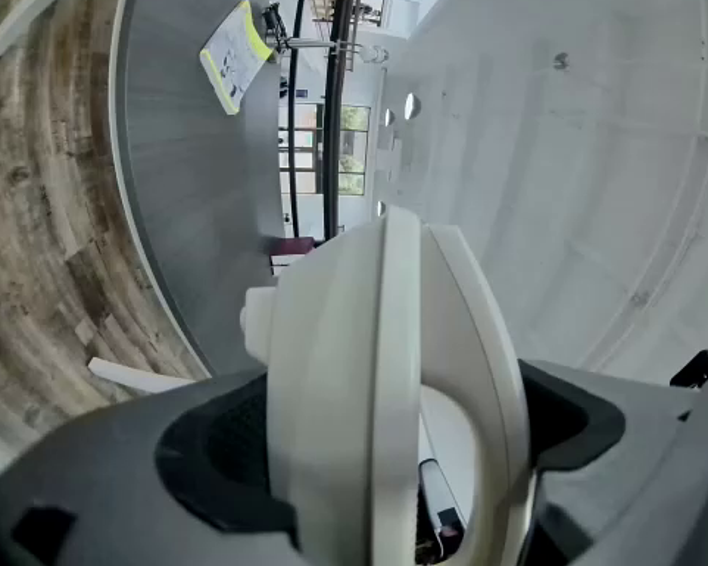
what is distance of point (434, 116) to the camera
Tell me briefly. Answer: Maybe 15.8 ft.
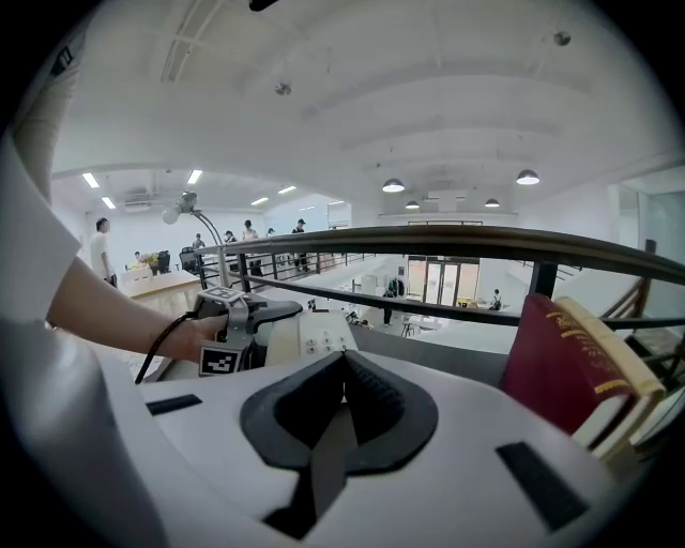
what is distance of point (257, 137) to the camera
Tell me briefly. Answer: Maybe 7.7 ft.
